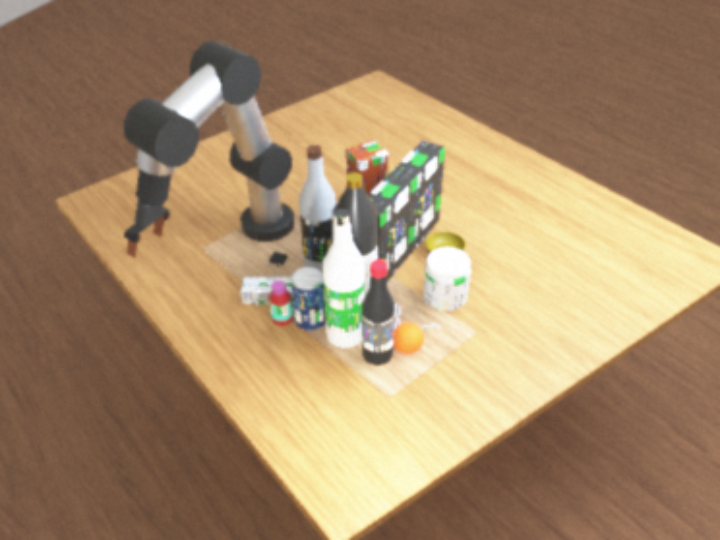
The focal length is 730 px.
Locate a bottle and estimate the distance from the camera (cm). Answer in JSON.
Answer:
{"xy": [343, 285], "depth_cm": 135.8}

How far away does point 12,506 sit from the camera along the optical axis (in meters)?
1.882

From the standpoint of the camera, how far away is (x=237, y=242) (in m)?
1.725

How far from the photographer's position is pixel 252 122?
1.529 meters

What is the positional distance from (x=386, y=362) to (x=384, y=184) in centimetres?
37.3

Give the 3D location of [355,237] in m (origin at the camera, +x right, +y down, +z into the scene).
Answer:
(-0.011, -0.062, 1.402)

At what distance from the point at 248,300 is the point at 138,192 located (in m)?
0.327

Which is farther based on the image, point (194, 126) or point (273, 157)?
point (273, 157)

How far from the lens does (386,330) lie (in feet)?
4.494

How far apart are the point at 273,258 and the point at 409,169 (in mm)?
359

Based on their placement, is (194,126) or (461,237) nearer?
(194,126)

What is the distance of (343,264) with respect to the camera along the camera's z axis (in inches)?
52.66

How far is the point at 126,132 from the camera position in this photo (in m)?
1.354

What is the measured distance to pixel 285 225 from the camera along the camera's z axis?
171.9cm

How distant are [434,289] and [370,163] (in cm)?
33.4

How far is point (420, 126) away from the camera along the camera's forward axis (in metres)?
2.116

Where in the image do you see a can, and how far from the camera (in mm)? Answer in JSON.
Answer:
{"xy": [308, 299], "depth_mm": 1439}

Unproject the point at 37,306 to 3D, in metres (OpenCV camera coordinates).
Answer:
(-1.132, 0.127, 2.481)
